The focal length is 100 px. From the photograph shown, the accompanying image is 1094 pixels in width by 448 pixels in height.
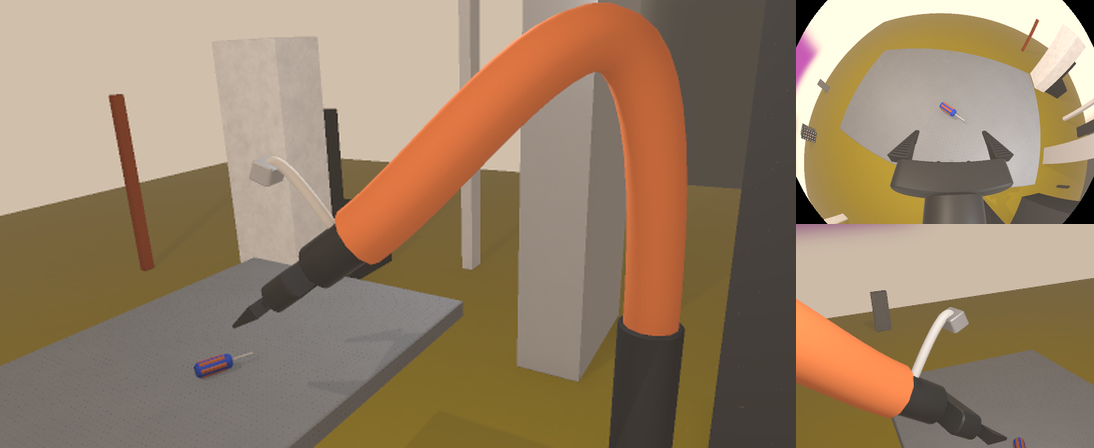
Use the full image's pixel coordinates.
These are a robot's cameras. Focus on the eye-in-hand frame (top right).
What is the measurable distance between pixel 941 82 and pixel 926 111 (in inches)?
4.66

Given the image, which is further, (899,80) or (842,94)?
(842,94)

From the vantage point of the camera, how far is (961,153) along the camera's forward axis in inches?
9.86

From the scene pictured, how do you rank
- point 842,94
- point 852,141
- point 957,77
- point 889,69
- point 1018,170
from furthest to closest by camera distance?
point 842,94 > point 852,141 > point 889,69 > point 957,77 > point 1018,170

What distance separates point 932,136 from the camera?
0.270m

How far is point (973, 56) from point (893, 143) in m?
0.462

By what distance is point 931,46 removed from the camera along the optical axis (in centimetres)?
156.3

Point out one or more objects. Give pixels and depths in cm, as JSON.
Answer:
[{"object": "screwdriver", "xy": [949, 110], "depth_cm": 27.4}]

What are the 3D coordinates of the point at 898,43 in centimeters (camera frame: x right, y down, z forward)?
(-104.2, -155.4, 173.5)

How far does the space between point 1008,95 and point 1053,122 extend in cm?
170.6

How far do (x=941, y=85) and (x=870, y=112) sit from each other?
0.282 m

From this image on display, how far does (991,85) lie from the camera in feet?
1.086

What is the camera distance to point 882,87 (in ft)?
1.122

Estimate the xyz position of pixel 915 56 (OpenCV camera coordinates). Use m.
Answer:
(-0.136, -0.258, 0.405)

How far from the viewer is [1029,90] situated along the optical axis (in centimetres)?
32.6

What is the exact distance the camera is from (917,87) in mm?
333

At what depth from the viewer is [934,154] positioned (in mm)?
251

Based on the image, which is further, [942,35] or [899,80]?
[942,35]
